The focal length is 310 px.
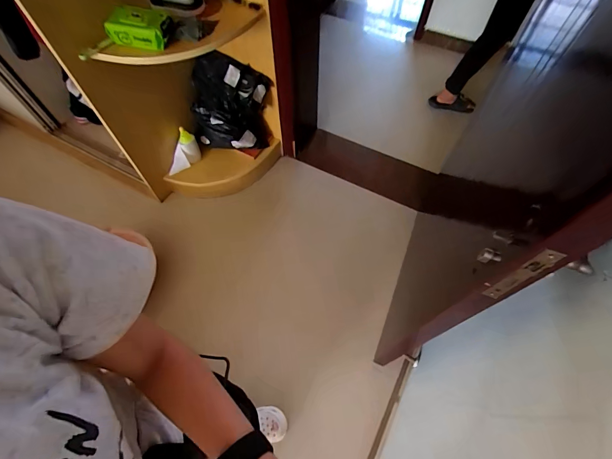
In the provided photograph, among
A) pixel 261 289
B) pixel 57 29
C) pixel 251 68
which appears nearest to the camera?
pixel 57 29

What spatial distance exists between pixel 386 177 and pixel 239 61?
1.069 meters

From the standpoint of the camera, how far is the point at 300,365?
2.236 m

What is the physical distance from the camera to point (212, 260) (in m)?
2.362

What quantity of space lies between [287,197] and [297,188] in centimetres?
11.5

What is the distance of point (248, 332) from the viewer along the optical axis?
235.5cm

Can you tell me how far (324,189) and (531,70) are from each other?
1267 mm

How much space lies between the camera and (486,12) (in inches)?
79.15

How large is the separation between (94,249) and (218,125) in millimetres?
1430

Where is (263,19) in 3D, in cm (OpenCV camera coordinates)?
(-16.0, -79.1, 118.9)

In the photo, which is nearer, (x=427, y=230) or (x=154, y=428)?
(x=154, y=428)

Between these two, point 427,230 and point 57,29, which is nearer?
point 57,29

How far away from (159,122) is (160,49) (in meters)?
0.466

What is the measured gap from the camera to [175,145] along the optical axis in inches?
60.50

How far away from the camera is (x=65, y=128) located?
178.1 cm

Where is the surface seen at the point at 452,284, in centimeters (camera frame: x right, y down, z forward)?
(61.4, 22.8, 131.5)

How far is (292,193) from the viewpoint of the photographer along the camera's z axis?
2040mm

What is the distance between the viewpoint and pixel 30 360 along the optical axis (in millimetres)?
189

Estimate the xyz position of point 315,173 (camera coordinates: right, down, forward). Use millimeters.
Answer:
(55, -330, 1866)

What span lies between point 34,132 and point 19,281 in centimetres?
226.5

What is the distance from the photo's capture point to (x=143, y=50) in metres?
1.059

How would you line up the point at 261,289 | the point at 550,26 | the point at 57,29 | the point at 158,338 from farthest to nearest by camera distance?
the point at 261,289
the point at 550,26
the point at 57,29
the point at 158,338

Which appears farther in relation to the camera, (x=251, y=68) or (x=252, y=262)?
(x=252, y=262)
